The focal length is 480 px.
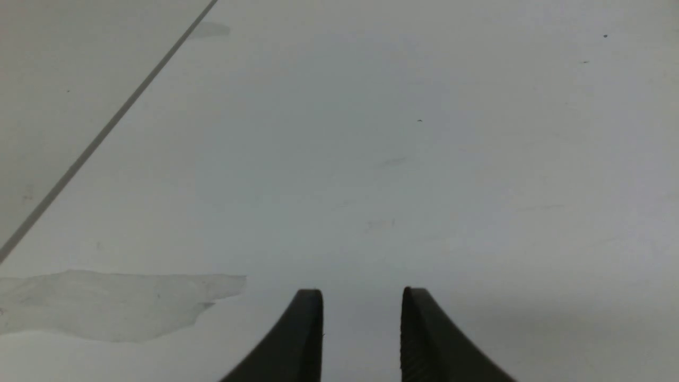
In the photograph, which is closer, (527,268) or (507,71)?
(527,268)

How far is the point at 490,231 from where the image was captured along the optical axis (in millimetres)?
285

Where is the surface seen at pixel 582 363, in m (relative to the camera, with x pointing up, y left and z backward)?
(-0.076, -0.109, -0.220)

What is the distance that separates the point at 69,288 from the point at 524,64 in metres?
0.384

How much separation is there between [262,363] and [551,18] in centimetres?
47.5

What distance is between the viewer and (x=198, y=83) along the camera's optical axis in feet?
1.574

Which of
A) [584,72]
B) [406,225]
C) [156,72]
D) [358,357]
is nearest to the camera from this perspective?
[358,357]

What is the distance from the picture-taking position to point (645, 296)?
239 millimetres

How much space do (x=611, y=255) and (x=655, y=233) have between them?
0.030 meters

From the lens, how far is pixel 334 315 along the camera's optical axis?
0.853 feet

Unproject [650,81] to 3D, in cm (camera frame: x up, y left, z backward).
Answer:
(8.8, -23.2, -36.4)

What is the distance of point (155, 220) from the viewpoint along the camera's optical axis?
34.0cm

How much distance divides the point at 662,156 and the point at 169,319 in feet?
1.048

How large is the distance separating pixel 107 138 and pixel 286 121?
16.5 cm

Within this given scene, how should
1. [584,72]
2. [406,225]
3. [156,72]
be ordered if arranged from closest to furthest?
[406,225], [584,72], [156,72]

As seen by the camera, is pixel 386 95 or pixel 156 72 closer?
pixel 386 95

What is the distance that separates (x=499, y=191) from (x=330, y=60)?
0.238 meters

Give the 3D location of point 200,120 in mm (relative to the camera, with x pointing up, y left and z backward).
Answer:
(68, 127, -428)

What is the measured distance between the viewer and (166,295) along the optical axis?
288 mm

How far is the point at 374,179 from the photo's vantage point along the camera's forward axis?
1.099ft

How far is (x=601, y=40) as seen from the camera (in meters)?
0.417

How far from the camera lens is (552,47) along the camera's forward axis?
421 millimetres
